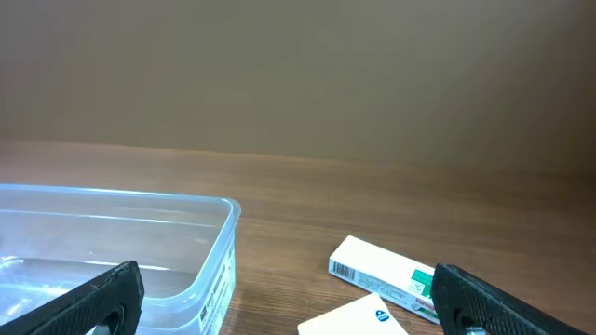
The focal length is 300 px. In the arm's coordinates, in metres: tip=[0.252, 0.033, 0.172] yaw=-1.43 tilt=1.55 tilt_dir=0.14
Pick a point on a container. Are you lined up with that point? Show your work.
Container: at (75, 229)
Going straight down, the gripper lands: below the image
Offset right in the image ≈ -0.240 m
Offset up in the image ≈ 0.196 m
Image right, in the arm's axes = (cos(yaw), sin(yaw)) = (cos(-1.43), sin(-1.43)) = (0.140, -0.990)
Image up, in the arm's axes = (-sin(yaw), cos(yaw)) = (0.990, 0.140)
Move = offset right · image right + offset up · image up = -0.240 · (0.140, -0.990) + 0.196 · (0.990, 0.140) = (0.160, 0.265) m
Target = tip + move = (0.252, 0.033) + (0.160, 0.265) = (0.412, 0.298) m
Distance to move = √(0.160² + 0.265²) = 0.310 m
Lined up (within 0.02 m)? 0.310 ≥ 0.02, so no
